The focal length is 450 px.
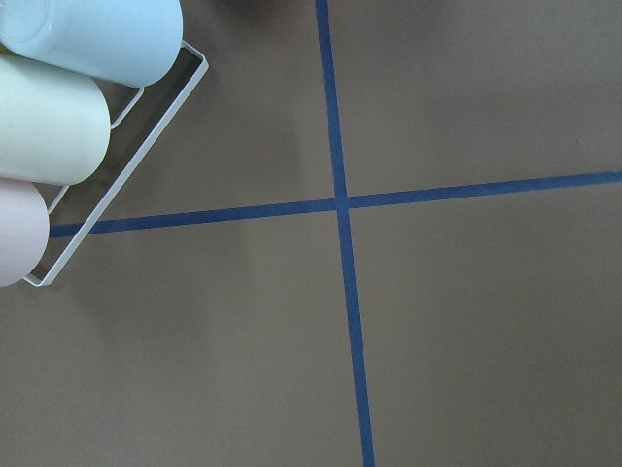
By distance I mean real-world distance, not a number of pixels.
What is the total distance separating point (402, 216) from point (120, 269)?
0.766 feet

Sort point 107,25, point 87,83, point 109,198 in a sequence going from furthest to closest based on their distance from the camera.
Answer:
point 109,198, point 87,83, point 107,25

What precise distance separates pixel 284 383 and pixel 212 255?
4.68 inches

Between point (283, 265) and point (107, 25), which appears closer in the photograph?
point (107, 25)

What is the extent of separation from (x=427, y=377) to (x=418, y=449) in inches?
2.27

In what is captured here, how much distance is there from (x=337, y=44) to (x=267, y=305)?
8.81 inches

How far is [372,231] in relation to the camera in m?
0.372

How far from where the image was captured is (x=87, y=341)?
1.185 feet

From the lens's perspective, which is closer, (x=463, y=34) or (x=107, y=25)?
(x=107, y=25)

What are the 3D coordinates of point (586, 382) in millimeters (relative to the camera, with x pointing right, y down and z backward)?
(228, 122, -373)

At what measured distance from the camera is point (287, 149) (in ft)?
1.219

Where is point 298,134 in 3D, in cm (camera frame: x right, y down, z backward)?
(-1.0, -8.3, -37.2)

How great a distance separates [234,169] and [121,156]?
9.1 centimetres

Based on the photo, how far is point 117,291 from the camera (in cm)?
36.3

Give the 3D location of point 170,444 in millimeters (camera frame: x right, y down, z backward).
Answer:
(-113, 166, -361)

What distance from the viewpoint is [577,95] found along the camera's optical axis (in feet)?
1.252

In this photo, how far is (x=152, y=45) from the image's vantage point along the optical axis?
0.266 meters

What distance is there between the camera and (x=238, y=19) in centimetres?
37.4

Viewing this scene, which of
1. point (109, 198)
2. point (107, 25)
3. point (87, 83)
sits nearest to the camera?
point (107, 25)

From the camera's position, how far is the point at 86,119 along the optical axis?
264 mm

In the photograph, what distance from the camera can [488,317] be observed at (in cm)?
37.3

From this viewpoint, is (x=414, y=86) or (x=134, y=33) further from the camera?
(x=414, y=86)

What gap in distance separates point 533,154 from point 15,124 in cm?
36.9
